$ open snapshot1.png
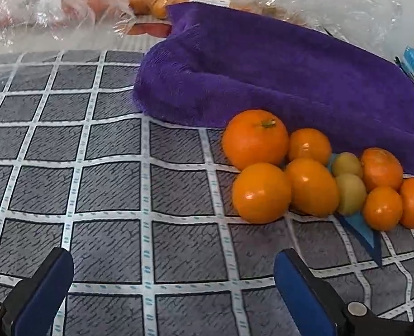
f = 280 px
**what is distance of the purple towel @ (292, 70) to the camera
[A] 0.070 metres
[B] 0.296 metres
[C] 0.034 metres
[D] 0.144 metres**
[B] 0.296 metres

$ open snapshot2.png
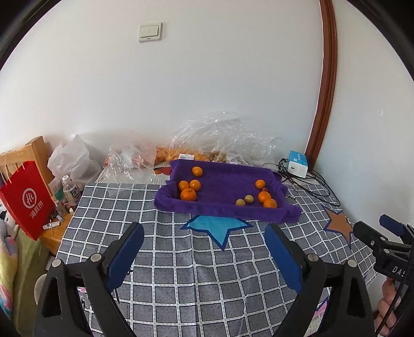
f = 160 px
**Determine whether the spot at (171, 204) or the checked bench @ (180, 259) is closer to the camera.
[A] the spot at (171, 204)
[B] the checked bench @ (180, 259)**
[B] the checked bench @ (180, 259)

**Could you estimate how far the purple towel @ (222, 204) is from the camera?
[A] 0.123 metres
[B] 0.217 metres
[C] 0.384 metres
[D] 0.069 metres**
[C] 0.384 metres

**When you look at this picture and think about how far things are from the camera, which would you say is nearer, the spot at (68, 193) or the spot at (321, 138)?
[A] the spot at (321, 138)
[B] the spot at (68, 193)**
[B] the spot at (68, 193)

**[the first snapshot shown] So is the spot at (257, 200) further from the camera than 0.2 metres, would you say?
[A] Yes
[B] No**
[B] No

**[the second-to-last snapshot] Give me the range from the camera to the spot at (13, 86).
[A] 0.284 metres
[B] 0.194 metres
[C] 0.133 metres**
[B] 0.194 metres

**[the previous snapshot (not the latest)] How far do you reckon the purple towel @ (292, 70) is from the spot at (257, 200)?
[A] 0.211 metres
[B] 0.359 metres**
[A] 0.211 metres

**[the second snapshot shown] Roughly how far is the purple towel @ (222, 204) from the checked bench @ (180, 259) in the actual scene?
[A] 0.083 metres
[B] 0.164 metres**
[B] 0.164 metres

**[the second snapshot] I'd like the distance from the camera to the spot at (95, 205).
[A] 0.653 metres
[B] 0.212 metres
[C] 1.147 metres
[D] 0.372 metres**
[D] 0.372 metres

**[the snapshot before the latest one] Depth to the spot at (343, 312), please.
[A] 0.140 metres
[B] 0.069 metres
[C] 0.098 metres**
[B] 0.069 metres

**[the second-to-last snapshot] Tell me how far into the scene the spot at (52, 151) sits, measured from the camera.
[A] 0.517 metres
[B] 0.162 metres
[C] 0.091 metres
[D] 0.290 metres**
[B] 0.162 metres

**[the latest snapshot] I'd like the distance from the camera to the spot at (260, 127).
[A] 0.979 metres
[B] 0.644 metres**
[B] 0.644 metres

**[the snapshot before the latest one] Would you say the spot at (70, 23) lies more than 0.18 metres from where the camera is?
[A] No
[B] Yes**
[B] Yes

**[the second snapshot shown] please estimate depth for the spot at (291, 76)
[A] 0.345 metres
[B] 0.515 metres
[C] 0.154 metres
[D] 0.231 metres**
[B] 0.515 metres

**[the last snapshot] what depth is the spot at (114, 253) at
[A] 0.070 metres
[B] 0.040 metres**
[A] 0.070 metres

